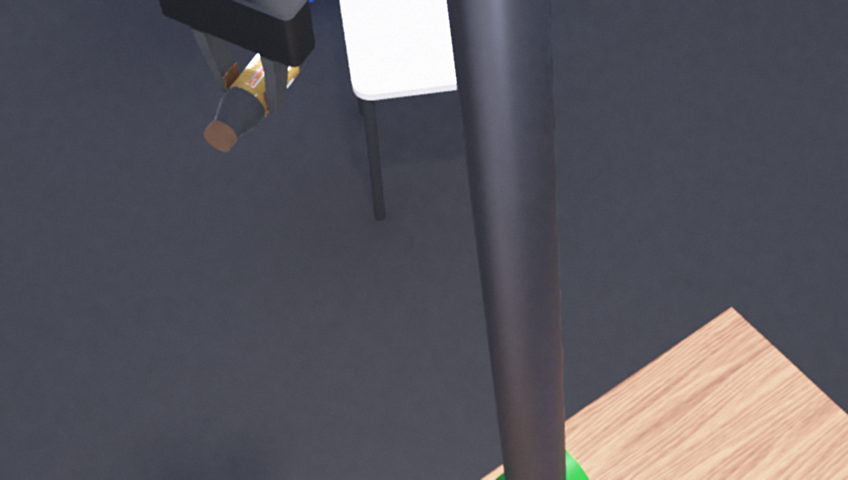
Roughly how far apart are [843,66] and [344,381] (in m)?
1.696

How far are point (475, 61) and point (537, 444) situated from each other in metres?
0.388

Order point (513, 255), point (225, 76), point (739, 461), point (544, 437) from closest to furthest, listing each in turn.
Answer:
point (513, 255), point (544, 437), point (225, 76), point (739, 461)

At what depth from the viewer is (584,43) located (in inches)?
113.44

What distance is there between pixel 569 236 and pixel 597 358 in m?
0.353

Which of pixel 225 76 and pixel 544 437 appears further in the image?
pixel 225 76

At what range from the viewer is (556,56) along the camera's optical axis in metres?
2.851

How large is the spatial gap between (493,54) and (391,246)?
1.930m

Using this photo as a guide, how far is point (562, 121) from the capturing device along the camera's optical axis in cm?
269.5

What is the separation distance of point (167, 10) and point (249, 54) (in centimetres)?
204.2

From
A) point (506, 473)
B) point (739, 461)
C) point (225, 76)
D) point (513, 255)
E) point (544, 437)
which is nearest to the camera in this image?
point (513, 255)

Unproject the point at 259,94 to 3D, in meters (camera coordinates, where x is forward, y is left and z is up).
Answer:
(0.958, 0.161, 0.142)

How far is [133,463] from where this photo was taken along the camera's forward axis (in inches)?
83.48

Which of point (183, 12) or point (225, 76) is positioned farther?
point (225, 76)

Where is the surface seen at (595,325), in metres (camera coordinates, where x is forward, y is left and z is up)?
(2.297, -0.402, -0.200)

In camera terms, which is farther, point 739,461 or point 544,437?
point 739,461

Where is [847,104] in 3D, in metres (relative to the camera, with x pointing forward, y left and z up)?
(2.703, -1.167, 0.373)

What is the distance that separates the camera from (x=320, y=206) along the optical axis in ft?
8.325

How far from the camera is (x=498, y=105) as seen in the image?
555mm

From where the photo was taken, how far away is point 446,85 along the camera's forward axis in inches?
84.63

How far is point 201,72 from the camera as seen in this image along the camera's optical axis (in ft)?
9.362

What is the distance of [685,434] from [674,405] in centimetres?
3.8

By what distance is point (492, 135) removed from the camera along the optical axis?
57.4 cm
